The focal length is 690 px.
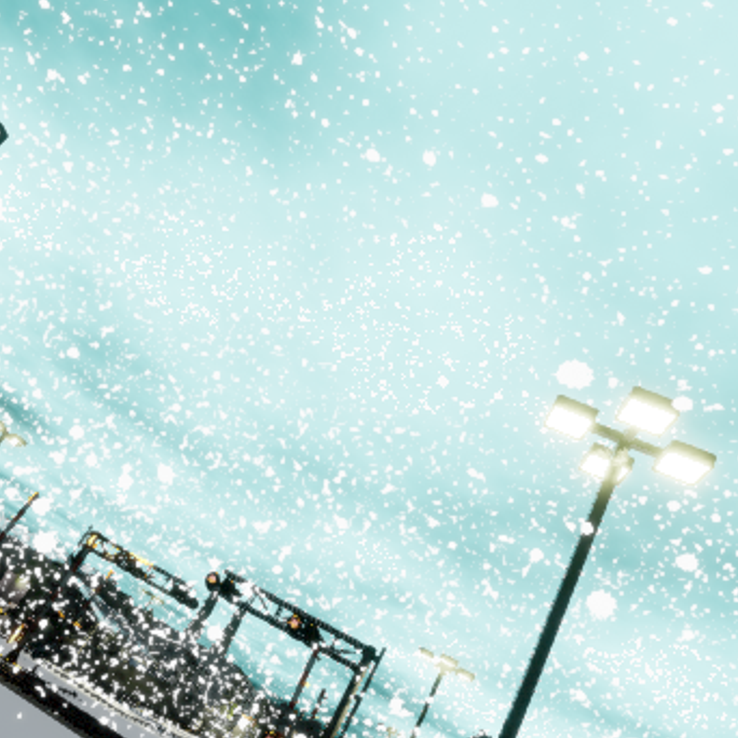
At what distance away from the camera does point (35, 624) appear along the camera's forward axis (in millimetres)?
36472

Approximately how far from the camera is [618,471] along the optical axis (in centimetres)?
1124

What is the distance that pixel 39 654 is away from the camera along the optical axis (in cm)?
3688

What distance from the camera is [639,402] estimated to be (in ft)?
35.1

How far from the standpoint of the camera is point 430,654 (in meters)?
28.4

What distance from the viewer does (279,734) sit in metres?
25.0

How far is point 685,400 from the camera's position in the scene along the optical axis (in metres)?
3.10
